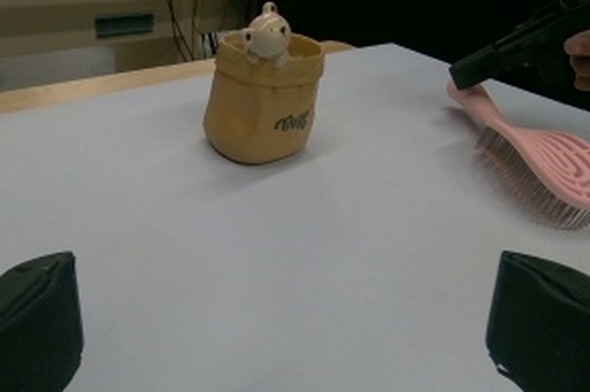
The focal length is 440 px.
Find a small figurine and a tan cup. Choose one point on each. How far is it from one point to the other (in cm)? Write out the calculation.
Small figurine: pixel (263, 35), depth ≈ 26.4 cm
Tan cup: pixel (259, 116), depth ≈ 30.2 cm
Offset across the image ≈ 3.8 cm
Depth offset = 30.2 - 26.4 = 3.8 cm
Total distance = √(offset across the image² + depth offset²) = √(3.8² + 3.8²) = 5.4 cm
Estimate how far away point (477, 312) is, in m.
0.233
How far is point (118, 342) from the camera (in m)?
0.195
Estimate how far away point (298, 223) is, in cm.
27.8
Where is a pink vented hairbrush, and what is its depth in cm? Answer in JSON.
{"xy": [562, 176], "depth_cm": 30.2}
